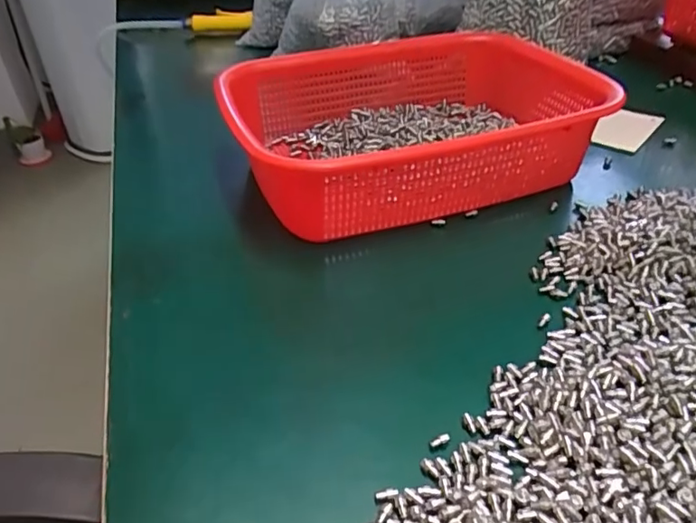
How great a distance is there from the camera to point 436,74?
1.769 feet

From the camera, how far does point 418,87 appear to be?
0.543 m

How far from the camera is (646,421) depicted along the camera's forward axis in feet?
0.860

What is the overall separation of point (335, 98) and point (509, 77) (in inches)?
6.44

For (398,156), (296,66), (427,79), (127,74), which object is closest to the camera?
(398,156)

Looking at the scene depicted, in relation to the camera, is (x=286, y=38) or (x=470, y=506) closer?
(x=470, y=506)

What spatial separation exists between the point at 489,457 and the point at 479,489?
18 millimetres

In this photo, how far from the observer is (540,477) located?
0.243 metres

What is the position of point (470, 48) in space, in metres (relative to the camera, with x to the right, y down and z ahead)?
(0.117, -0.203, 0.533)

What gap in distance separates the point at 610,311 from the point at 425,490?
0.163 meters

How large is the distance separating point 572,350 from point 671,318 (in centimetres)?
6.8

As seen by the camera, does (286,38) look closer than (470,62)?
No

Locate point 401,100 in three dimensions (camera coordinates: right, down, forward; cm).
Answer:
(5.2, -15.6, 54.5)

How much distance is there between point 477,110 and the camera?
21.55 inches

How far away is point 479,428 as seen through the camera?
0.877ft

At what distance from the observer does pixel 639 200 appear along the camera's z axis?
1.370 feet

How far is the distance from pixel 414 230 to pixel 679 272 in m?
0.171

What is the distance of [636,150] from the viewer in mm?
493

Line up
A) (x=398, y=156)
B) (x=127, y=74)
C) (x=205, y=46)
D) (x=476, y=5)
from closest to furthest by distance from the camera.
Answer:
(x=398, y=156), (x=476, y=5), (x=205, y=46), (x=127, y=74)

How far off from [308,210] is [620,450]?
22.4cm

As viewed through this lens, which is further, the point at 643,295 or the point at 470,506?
the point at 643,295

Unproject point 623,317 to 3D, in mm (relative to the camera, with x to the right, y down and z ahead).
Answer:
(159, 32, 324)

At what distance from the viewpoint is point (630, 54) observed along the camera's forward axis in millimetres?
673
